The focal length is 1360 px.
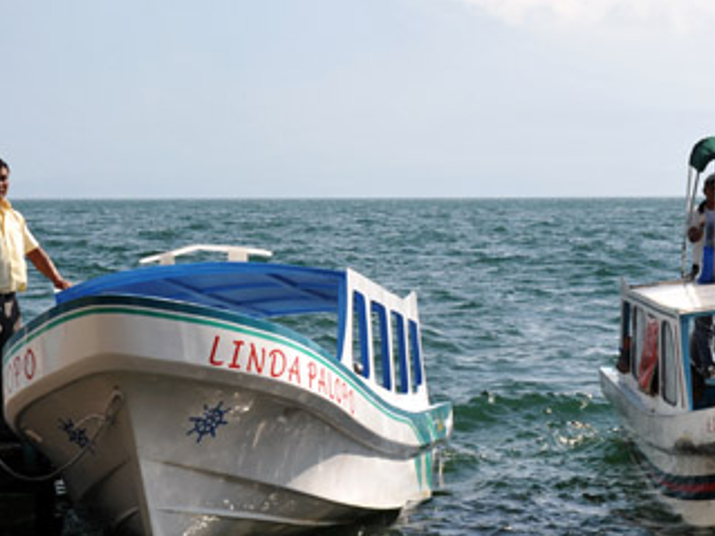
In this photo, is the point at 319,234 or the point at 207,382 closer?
the point at 207,382

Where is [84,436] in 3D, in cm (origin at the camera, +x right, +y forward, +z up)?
(-204, 1013, -125)

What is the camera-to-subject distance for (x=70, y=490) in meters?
11.2

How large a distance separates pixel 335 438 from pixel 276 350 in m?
1.63

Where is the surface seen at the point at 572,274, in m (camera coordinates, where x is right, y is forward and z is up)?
(6.85, 43.47, -0.21)

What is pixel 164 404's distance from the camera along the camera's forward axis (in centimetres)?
970

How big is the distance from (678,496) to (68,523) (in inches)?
232

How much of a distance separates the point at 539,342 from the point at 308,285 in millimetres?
14939

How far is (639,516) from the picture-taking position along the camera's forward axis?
13701 millimetres

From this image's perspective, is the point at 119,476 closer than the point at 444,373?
Yes

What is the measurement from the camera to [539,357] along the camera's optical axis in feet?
81.3

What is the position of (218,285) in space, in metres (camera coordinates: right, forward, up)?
(-1.28, 12.48, -0.16)

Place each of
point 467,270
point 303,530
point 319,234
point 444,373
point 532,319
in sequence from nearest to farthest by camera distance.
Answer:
1. point 303,530
2. point 444,373
3. point 532,319
4. point 467,270
5. point 319,234

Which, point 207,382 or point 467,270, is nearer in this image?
point 207,382

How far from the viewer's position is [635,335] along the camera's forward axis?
1562 cm

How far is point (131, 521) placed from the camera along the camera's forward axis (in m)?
10.3

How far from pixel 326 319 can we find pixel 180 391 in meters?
21.5

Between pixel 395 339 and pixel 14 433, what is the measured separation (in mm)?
4550

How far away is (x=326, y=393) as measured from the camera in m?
10.6

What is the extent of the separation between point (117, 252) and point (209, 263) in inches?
1796

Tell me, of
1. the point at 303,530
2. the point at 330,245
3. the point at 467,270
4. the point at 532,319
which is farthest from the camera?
the point at 330,245

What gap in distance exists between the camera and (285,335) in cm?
1003

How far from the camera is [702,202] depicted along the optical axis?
15.8m
